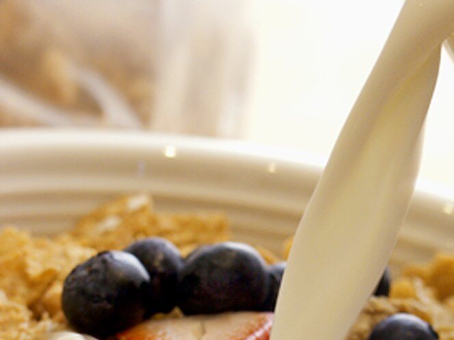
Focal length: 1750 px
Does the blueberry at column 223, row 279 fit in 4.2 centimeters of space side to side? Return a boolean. True
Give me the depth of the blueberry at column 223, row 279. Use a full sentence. The distance from the camera to the blueberry at column 223, row 279 is 0.327 meters.
